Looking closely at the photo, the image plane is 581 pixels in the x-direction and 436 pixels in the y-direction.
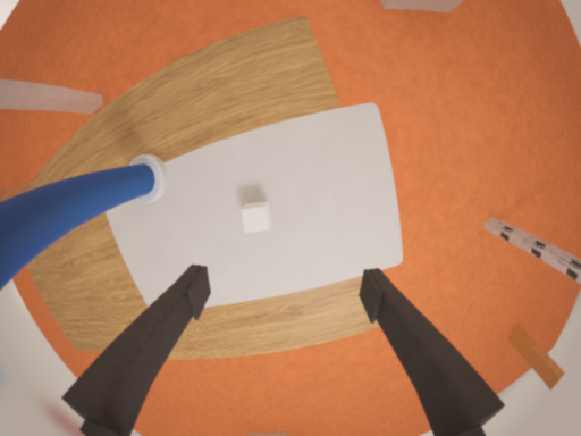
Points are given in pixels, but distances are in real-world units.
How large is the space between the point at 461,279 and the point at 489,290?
0.44 metres

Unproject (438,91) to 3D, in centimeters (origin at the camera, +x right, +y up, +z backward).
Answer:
(81.6, 69.7, -93.2)

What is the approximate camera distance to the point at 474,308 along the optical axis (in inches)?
51.85

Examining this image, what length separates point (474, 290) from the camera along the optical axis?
126.7 centimetres

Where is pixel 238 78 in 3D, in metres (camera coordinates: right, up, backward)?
(-0.087, 0.233, -0.326)

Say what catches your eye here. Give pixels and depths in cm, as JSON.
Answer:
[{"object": "block", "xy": [255, 217], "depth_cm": 34.8}]

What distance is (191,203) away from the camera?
1.260 ft

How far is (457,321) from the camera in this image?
1348 millimetres

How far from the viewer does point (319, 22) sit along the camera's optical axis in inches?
33.77

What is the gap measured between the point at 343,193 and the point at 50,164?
754mm

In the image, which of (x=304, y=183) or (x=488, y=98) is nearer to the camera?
(x=304, y=183)

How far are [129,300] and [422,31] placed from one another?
176.9 centimetres

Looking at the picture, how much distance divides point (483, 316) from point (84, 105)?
3316 millimetres

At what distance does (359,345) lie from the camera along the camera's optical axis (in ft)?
4.53

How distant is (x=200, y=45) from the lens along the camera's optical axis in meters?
0.90

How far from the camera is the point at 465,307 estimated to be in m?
1.31

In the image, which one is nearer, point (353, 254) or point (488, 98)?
point (353, 254)

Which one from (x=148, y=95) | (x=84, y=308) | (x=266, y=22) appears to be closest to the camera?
(x=148, y=95)
